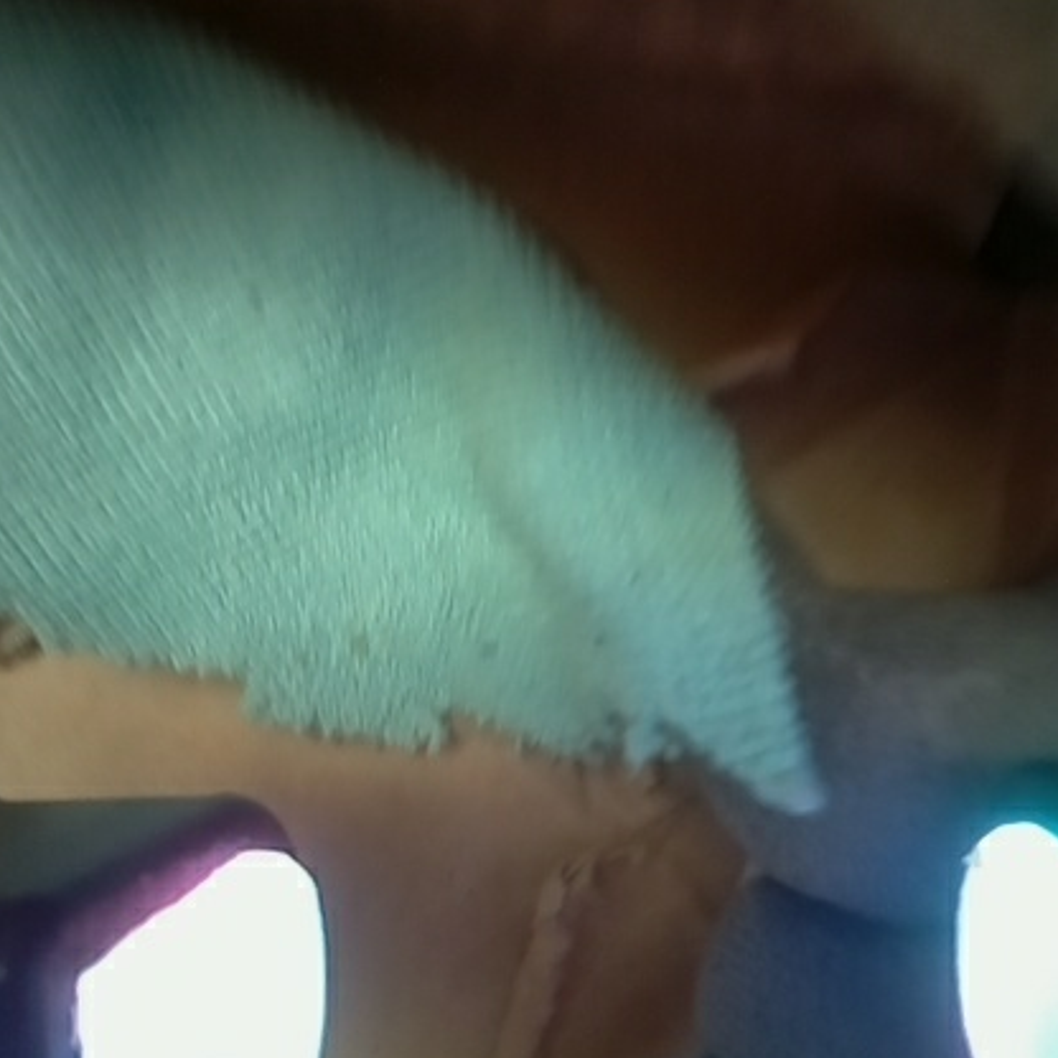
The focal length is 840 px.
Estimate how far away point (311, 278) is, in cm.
9.2
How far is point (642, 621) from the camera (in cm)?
7.9
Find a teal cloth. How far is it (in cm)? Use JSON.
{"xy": [217, 390], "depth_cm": 9.3}
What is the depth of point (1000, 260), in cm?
11.7
